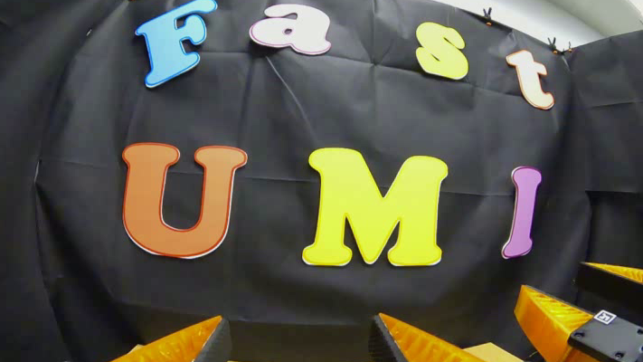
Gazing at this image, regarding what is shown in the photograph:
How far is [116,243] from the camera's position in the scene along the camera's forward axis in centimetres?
56.7

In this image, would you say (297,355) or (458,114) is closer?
(297,355)

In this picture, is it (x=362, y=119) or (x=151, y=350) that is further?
(x=362, y=119)

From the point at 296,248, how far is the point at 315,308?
0.17m

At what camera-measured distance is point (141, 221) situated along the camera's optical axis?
587mm

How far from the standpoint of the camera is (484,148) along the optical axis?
2.384 feet

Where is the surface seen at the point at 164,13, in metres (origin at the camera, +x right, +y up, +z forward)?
(-0.478, 0.615, 0.663)

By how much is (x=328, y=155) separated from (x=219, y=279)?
411mm

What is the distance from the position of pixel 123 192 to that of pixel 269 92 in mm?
457

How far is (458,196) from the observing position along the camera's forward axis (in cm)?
70.2

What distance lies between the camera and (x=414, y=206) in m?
0.68

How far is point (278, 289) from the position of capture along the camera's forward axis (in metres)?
0.61

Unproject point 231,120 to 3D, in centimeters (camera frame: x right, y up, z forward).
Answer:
(-21.4, 16.6, 65.6)

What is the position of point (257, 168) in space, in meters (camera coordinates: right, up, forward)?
(-0.145, 0.033, 0.643)

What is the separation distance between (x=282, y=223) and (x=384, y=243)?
0.25m

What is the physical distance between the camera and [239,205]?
2.049 ft

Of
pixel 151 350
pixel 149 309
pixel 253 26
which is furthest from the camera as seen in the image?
pixel 253 26

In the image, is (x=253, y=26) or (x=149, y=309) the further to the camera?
(x=253, y=26)

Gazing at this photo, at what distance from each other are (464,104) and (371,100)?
294mm

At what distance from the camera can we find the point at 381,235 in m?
0.66

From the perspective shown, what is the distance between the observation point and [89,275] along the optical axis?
53.1 cm

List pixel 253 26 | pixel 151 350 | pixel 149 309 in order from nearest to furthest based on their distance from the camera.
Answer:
1. pixel 151 350
2. pixel 149 309
3. pixel 253 26

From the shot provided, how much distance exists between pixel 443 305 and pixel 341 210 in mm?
410
